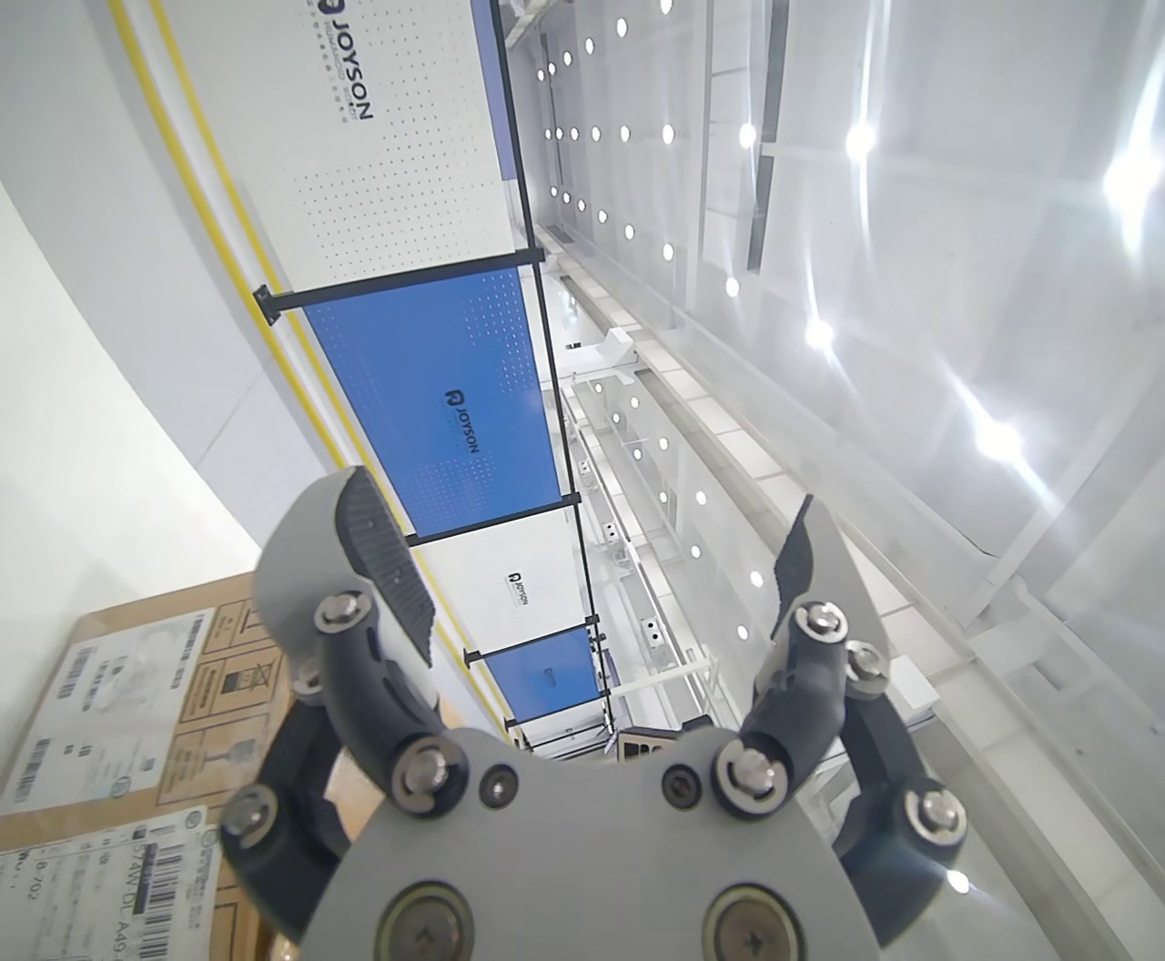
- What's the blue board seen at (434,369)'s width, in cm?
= 92.5
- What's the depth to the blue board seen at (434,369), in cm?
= 210.0
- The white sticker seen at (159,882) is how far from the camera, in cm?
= 15.0
